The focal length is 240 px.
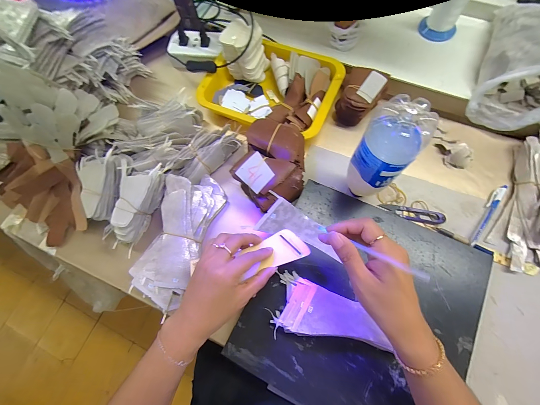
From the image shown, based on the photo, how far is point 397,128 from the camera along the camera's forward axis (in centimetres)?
24.7

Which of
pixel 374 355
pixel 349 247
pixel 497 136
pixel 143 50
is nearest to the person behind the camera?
pixel 349 247

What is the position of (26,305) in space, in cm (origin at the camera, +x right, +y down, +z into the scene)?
(-113.1, 48.0, 112.8)

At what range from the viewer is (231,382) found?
0.410 meters

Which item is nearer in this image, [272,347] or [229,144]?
[272,347]

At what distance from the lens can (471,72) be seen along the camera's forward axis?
0.452 meters

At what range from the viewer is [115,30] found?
54.1 cm

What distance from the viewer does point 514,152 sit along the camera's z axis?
43.5cm

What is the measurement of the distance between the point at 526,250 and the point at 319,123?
38.0cm

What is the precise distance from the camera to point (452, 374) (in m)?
0.229

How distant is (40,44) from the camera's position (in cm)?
39.6

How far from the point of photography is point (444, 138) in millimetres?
454

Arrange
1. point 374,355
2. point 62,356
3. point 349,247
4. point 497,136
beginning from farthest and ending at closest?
point 62,356, point 497,136, point 374,355, point 349,247

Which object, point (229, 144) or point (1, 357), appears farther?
point (1, 357)

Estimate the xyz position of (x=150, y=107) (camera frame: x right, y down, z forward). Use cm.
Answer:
(-22.3, -17.7, 45.5)

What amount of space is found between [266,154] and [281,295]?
0.221 metres

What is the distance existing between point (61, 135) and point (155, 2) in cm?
38.3

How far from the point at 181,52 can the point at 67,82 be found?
221 mm

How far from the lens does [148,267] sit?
382mm

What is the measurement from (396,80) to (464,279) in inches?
13.90

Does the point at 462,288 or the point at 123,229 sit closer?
the point at 462,288

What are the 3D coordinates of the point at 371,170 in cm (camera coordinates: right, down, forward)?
(12.9, -4.1, 31.0)

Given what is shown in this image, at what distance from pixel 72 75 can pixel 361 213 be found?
561 mm
